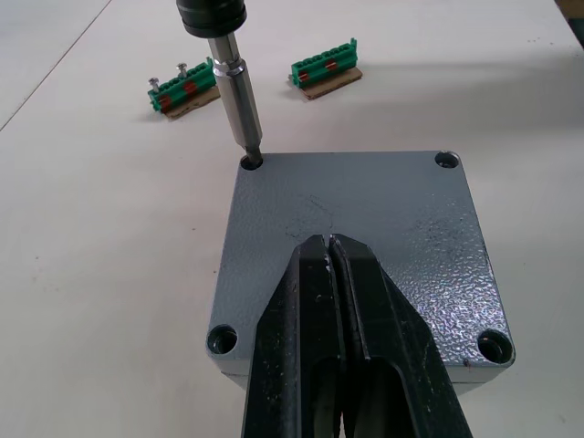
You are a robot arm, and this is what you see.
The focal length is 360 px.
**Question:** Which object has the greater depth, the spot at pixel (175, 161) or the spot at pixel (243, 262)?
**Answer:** the spot at pixel (175, 161)

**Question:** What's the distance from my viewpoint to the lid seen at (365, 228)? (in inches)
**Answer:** 4.2 inches

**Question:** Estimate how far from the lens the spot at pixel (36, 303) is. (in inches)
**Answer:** 6.6 inches

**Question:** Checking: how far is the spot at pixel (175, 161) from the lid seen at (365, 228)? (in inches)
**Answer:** 5.8 inches

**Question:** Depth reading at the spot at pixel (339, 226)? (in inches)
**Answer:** 4.3 inches

